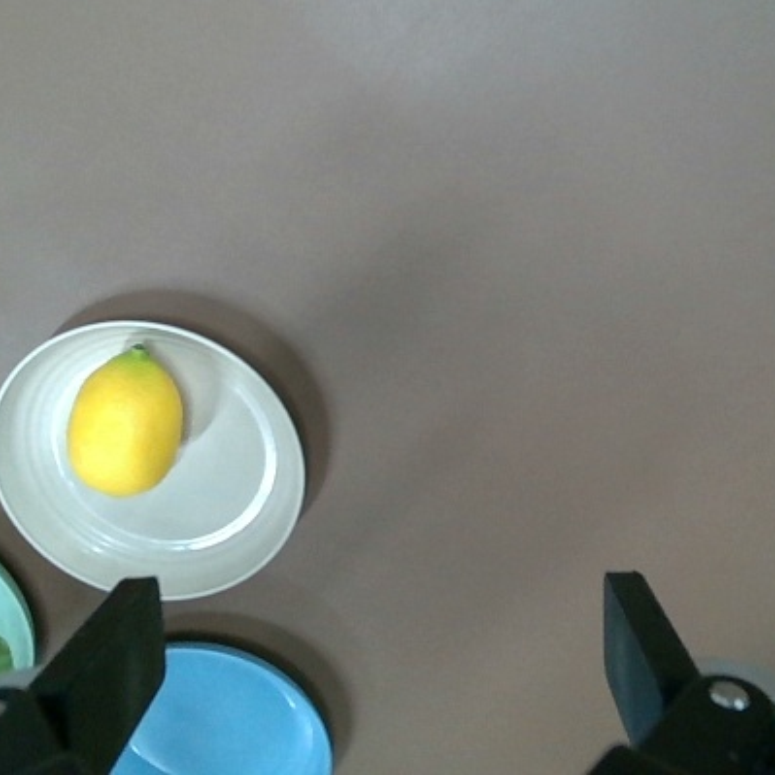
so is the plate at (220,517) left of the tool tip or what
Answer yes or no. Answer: yes
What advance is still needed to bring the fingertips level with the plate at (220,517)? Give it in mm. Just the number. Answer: 318
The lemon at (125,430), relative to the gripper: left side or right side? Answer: left
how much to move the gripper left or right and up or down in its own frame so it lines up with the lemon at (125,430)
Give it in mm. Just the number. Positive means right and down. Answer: (-160, 36)
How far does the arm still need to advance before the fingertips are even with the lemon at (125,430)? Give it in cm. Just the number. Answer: 25.5
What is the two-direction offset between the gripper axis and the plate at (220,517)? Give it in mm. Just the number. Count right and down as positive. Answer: (-126, 112)
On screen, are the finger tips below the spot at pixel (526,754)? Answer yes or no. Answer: no
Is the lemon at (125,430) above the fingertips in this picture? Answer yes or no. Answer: yes
